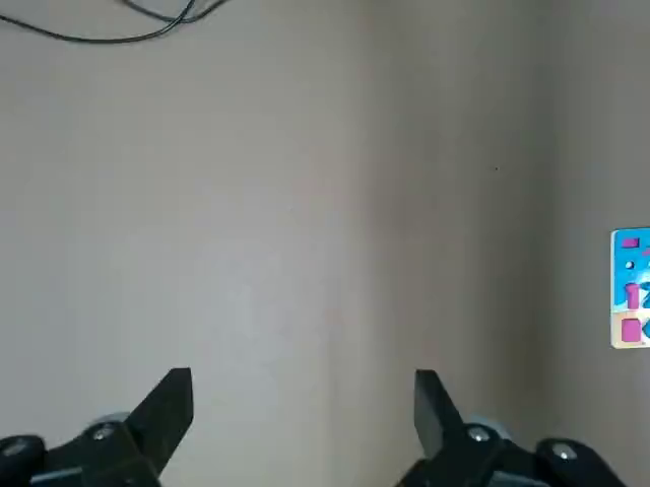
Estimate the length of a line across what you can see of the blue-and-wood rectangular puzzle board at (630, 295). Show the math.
True size ≈ 17.7 cm
Edge pixels: (630, 228), (630, 347)
Apparent size = 347 - 228 = 119 px
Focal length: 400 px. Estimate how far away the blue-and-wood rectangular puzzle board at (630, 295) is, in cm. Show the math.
Depth = focal length * true size / apparent size = 400 * 17.7 / 119 = 59.5 cm
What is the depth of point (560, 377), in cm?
58.9
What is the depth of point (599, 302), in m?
0.579
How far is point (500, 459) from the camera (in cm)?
8.9
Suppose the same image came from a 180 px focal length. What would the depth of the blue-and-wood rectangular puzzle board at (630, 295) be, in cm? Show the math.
Depth = focal length * true size / apparent size = 180 * 17.7 / 119 = 26.8 cm
